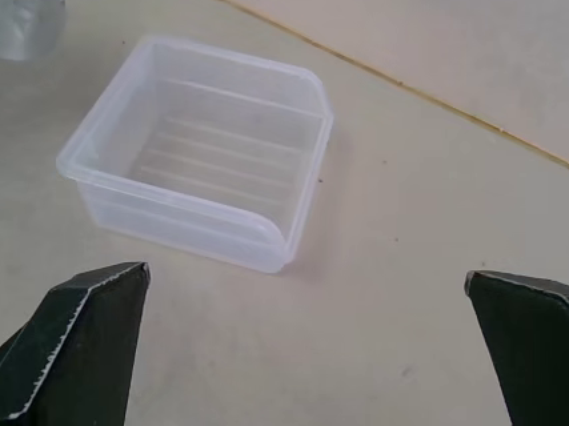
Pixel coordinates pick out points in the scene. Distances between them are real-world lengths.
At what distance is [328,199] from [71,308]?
0.21m

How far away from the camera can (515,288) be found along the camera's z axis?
0.09m

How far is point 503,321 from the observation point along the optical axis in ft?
0.30

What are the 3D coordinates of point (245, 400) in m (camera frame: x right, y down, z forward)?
(-0.016, 0.075, 0.208)

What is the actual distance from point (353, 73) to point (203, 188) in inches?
5.39

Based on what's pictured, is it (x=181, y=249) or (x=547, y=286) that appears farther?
(x=181, y=249)

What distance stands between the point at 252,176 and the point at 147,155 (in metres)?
0.06

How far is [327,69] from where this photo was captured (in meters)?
0.35

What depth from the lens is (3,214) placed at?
24.4cm

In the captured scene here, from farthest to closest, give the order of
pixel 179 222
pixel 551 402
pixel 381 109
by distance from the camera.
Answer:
pixel 381 109 > pixel 179 222 > pixel 551 402

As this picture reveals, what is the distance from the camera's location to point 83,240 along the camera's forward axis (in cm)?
24.3

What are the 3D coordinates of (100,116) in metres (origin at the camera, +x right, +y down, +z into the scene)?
(-0.089, -0.047, 0.254)

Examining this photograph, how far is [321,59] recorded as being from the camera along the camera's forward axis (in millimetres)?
354

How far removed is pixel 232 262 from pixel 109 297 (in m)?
0.17

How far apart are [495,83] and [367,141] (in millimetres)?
118

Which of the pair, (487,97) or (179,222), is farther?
(487,97)

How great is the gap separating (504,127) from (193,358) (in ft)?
0.78

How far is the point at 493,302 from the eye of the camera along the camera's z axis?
0.306 ft

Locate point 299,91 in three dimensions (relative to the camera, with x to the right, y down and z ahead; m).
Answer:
(0.008, -0.068, 0.297)

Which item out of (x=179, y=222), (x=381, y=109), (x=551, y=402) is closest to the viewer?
(x=551, y=402)

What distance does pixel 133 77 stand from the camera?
28.1 centimetres

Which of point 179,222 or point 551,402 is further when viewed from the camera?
point 179,222

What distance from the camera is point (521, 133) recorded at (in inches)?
13.07
